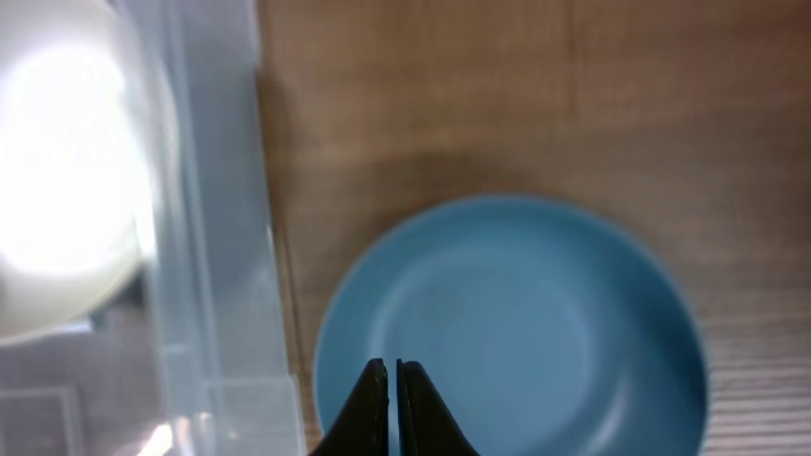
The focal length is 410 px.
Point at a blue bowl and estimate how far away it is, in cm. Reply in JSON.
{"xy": [504, 291], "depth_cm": 25.4}
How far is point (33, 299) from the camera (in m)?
0.262
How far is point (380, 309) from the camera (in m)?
0.258
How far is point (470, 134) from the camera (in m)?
0.253
